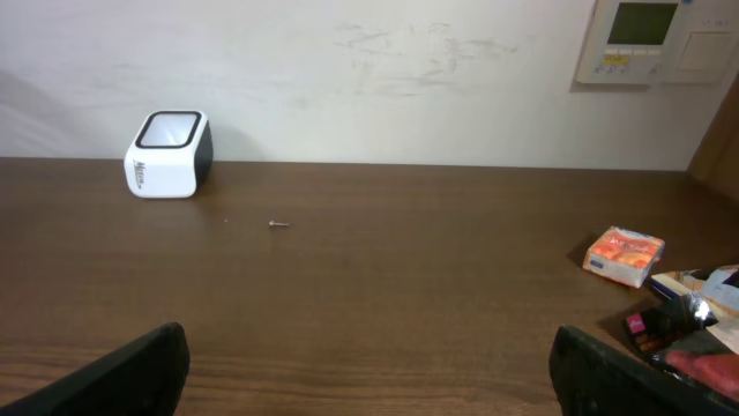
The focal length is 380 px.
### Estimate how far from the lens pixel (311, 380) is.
about 276 mm

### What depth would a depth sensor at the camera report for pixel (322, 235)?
about 443 mm

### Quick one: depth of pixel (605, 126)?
about 608 mm

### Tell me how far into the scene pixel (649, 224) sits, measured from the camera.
about 484 mm

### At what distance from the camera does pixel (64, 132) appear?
about 610 mm

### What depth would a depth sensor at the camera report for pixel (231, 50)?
about 550 mm

